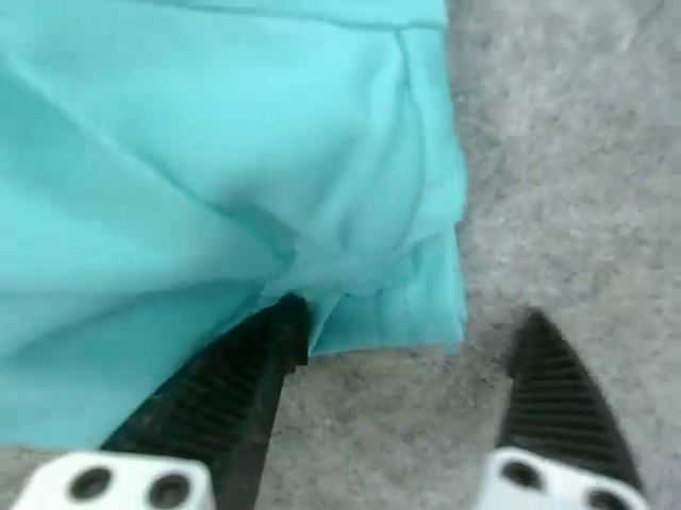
Prompt: Order the spot at (524, 23) and the spot at (198, 294) by distance to the camera: which is closest? Answer in a sentence.
Response: Checking the spot at (524, 23) against the spot at (198, 294), the one with less depth is the spot at (524, 23).

Prompt: Distance to the spot at (659, 492) exceeds distance to the spot at (495, 125) by how much? Answer in a sentence.
Response: The spot at (659, 492) is farther from the camera than the spot at (495, 125) by 4.4 centimeters.

Prompt: From where this photo was taken, how far away is the spot at (644, 20)? Answer in a sentence.
Response: The spot at (644, 20) has a depth from the camera of 9.8 centimeters.

Prompt: Tell me the distance from the viewpoint to the spot at (453, 308). Answer in a sentence.
Response: The range from the camera to the spot at (453, 308) is 11.5 centimeters.

Prompt: I'd like to know the distance between the spot at (374, 26) and the spot at (644, 20). Answer in a sentence.
Response: Taking depth into account, the spot at (374, 26) and the spot at (644, 20) are 5.5 centimeters apart.

Prompt: What's the depth to the spot at (374, 26)? Answer in a sentence.
Response: The spot at (374, 26) lies at roughly 9.6 centimeters from the camera.

